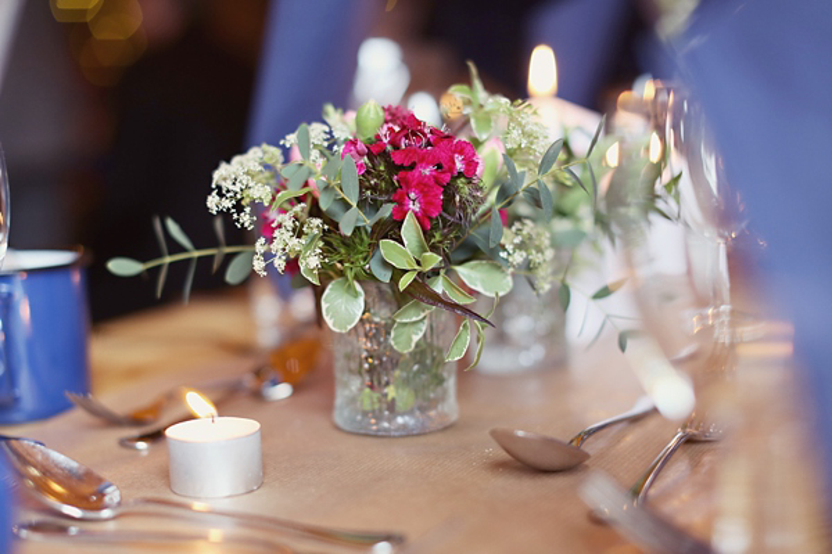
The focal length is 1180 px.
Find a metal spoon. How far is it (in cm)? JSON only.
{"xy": [558, 448], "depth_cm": 50.2}
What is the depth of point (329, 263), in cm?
54.4
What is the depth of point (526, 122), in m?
0.56
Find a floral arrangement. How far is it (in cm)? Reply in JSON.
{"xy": [400, 211], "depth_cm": 51.9}
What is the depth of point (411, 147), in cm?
51.8
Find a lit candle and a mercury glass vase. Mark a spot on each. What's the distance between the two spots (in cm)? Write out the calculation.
Lit candle: at (214, 453), depth: about 49.4 cm
Mercury glass vase: at (393, 371), depth: about 56.5 cm
Difference in the image plane: about 7.9 cm
Depth difference = 56.5 - 49.4 = 7.1 cm
Distance = sqrt(difference in the image plane^2 + depth difference^2) = sqrt(7.9^2 + 7.1^2) = 10.6 cm
